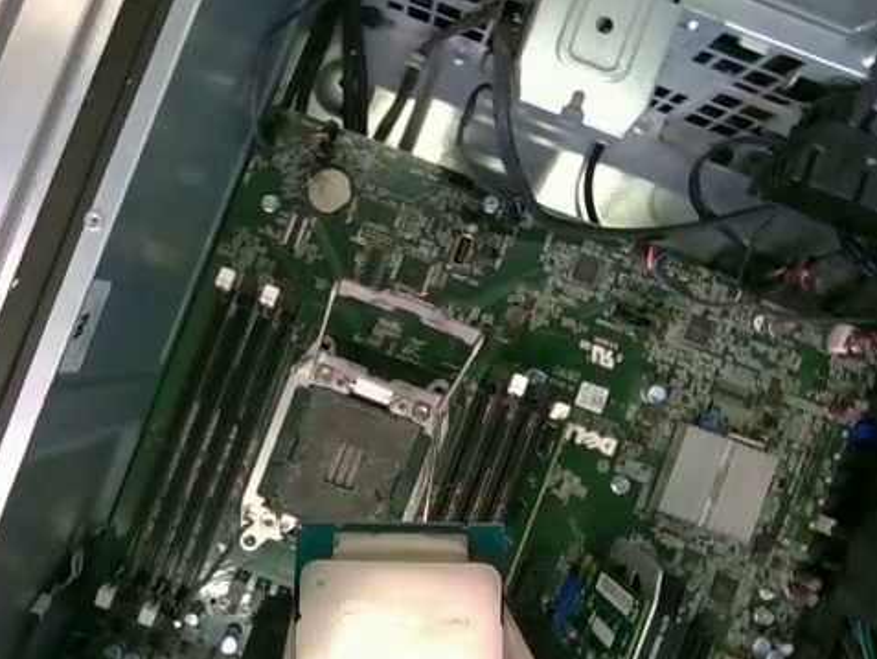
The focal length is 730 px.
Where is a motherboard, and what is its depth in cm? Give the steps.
Position in the image: (394, 352)
Edges: (166, 368), (804, 608)
Apparent size = √((804 − 166)² + (608 − 368)²) = 682 px
True size ≈ 31.2 cm
Distance from the camera = focal length × true size / apparent size = 730 × 31.2 / 682 = 33.4 cm
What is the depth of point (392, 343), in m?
0.33
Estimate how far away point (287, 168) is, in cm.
33.7
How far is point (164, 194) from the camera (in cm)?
24.4
